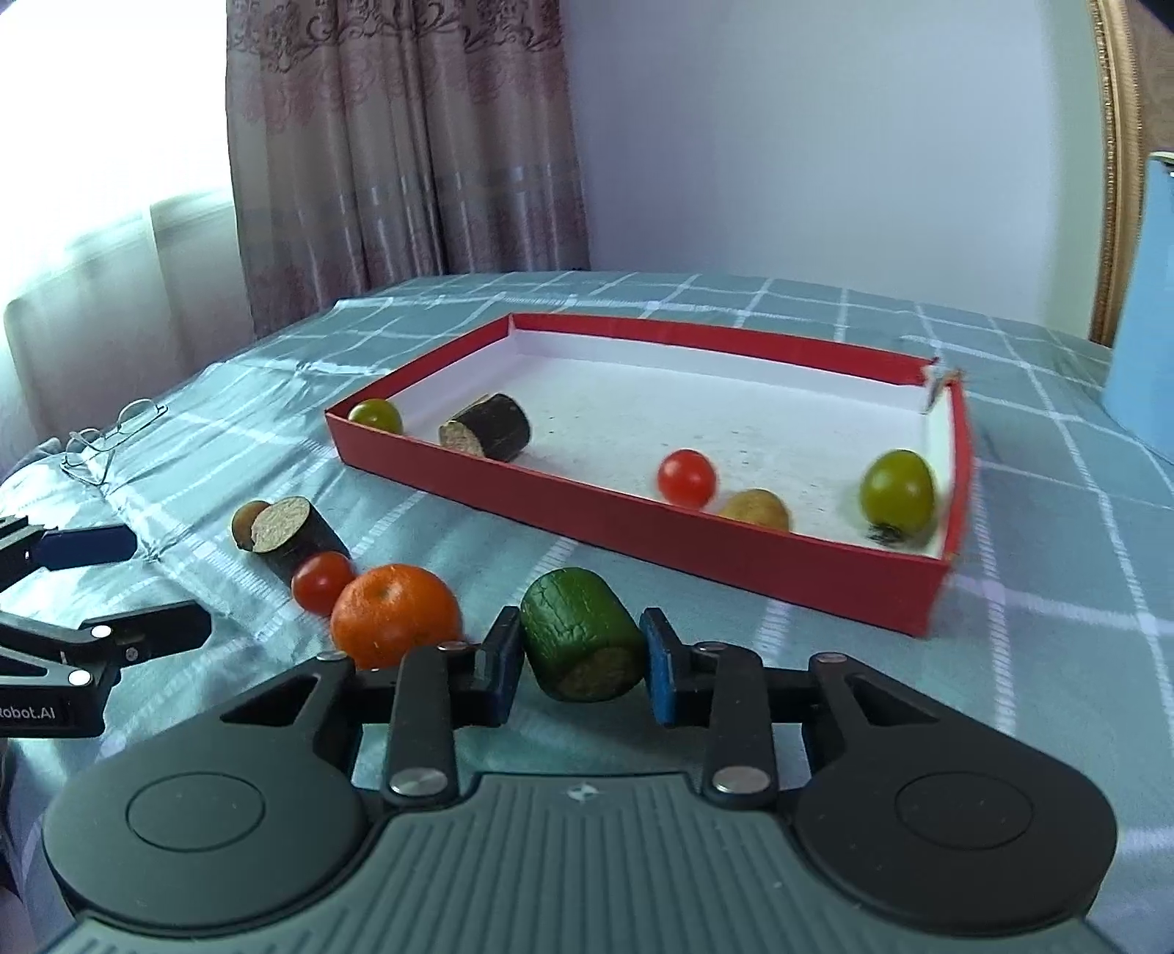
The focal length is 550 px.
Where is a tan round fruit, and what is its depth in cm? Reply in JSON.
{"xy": [760, 508], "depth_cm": 19.4}
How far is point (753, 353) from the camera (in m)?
0.331
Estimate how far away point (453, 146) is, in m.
0.969
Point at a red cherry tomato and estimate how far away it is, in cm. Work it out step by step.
Pixel: (687, 478)
Endpoints: (657, 472), (716, 483)
Size in pixels = sqrt((716 - 657)^2 + (483 - 472)^2) = 60 px
True size ≈ 2.5 cm
Depth = focal length * true size / size in pixels = 550 * 2.5 / 60 = 22.9 cm
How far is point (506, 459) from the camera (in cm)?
27.5
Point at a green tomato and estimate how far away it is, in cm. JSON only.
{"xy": [899, 505], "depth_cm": 19.1}
